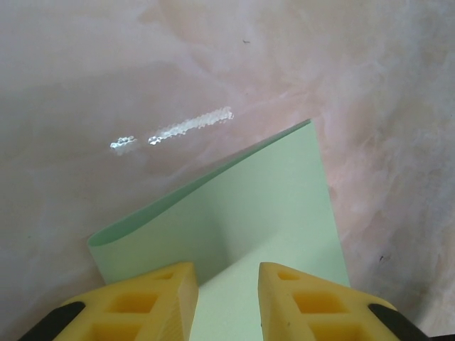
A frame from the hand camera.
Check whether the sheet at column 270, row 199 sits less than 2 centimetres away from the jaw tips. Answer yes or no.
no
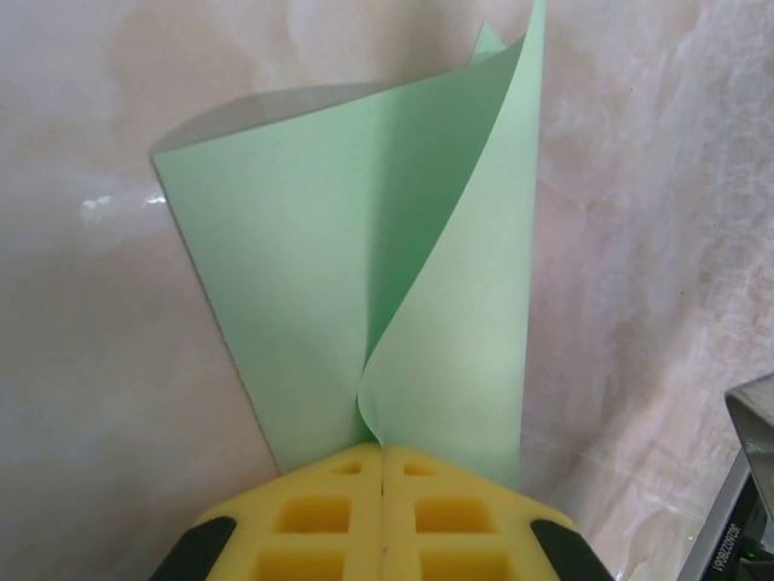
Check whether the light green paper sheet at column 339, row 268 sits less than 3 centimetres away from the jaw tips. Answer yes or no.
no
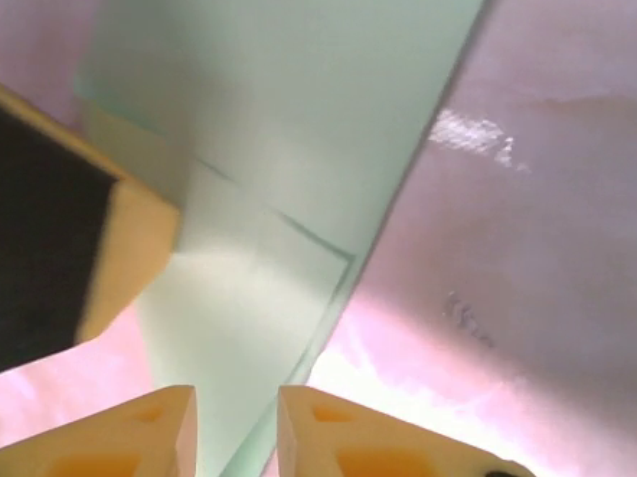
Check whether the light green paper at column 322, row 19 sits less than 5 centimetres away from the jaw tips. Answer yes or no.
no
